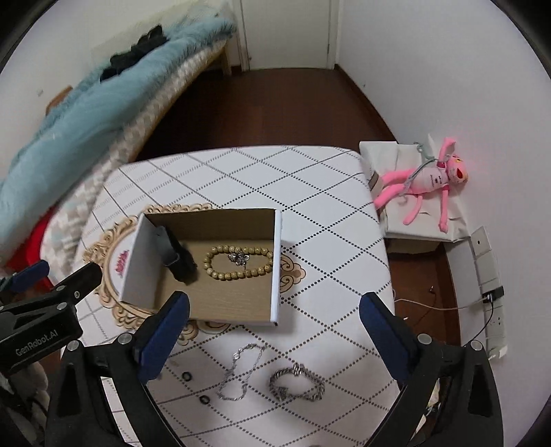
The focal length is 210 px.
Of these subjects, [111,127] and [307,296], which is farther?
[111,127]

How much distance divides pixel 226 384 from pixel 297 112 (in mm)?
1388

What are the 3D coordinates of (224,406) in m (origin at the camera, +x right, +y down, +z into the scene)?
(-0.060, 0.209, 0.189)

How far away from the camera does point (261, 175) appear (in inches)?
13.63

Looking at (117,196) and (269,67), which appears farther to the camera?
(269,67)

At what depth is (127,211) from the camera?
33.2 centimetres

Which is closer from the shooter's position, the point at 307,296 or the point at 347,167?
the point at 307,296

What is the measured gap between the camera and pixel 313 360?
214 mm

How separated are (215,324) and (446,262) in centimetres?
81.9

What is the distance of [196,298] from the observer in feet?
0.835

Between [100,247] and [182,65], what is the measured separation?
989 mm

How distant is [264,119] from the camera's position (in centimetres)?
115.9

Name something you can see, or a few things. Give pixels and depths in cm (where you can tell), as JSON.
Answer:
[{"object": "pink plush toy", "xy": [427, 182], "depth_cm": 56.2}, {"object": "thin silver chain", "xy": [240, 372]}, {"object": "tan bead bracelet", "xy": [238, 263]}, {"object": "silver link bracelet", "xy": [295, 383]}, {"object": "black watch", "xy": [176, 255], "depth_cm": 23.4}, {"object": "open cardboard box", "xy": [277, 261], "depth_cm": 20.0}]

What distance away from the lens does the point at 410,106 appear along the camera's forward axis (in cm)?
70.6

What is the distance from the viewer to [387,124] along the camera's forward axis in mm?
981

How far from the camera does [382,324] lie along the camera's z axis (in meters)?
0.080

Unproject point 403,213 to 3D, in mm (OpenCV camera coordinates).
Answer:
(410, -65, 582)

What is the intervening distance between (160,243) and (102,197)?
0.292 meters
